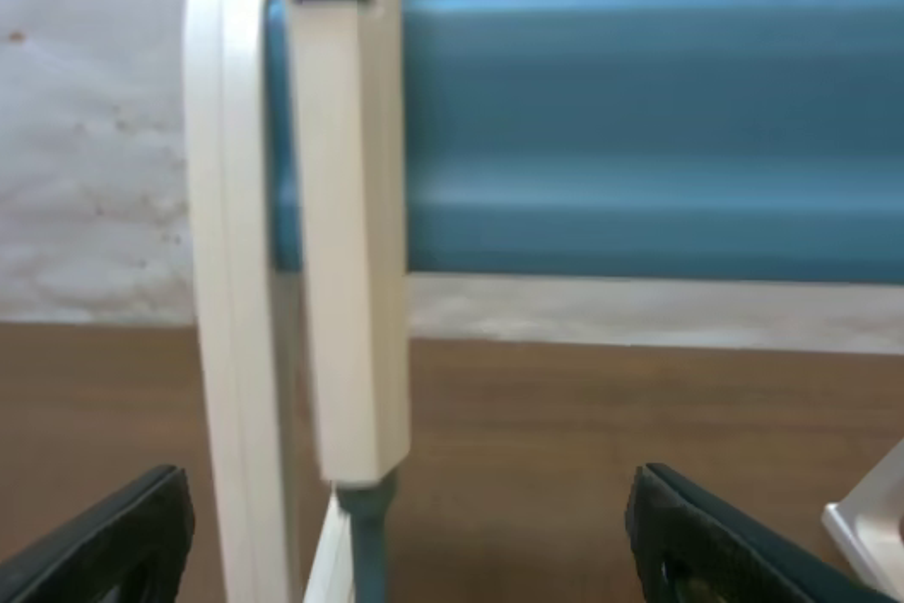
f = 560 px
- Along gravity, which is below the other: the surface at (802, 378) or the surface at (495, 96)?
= surface at (802, 378)
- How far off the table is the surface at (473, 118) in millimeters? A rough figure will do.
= 242
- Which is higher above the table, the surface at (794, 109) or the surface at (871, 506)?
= surface at (794, 109)
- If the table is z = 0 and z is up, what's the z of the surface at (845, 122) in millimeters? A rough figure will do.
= 242
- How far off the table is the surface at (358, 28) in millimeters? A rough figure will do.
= 264
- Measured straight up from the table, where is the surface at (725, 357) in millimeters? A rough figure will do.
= 0
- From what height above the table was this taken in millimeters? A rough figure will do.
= 273
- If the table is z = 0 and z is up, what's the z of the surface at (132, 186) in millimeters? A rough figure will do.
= 131
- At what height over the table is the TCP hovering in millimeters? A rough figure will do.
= 197
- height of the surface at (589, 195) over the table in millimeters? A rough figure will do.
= 226
